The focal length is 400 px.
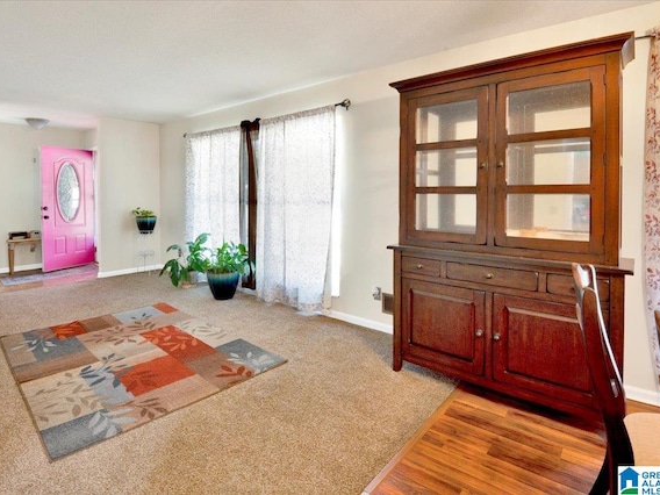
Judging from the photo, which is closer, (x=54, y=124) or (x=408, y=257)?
(x=408, y=257)

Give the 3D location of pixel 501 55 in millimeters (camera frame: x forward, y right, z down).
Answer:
(2983, 1276, -1435)

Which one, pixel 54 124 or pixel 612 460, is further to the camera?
pixel 54 124

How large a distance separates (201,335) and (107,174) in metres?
3.78

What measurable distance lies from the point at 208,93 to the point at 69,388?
11.0ft

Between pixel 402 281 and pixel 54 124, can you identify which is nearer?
pixel 402 281

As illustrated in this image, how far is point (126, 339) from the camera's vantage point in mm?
3448

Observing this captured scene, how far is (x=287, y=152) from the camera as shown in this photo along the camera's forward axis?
4.37m

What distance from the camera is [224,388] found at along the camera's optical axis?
8.52ft

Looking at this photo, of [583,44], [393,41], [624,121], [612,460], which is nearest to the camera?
[612,460]

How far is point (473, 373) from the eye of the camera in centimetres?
248

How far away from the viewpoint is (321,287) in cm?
415

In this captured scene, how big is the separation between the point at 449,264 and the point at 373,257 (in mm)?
1267

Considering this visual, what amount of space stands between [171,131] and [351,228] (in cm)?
399

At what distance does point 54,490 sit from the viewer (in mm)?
1655

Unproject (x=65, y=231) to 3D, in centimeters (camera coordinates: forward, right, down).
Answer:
(660, -449, -27)

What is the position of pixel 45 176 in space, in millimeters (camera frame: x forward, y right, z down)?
(6281, -4591, -1155)

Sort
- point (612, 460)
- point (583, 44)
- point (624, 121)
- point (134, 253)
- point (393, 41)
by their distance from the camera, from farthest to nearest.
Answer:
1. point (134, 253)
2. point (393, 41)
3. point (624, 121)
4. point (583, 44)
5. point (612, 460)

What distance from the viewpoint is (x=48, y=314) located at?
418cm

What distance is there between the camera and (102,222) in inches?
235

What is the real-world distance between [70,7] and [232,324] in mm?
2763

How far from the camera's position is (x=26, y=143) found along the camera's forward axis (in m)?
6.49

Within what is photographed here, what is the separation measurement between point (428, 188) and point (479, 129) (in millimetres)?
471
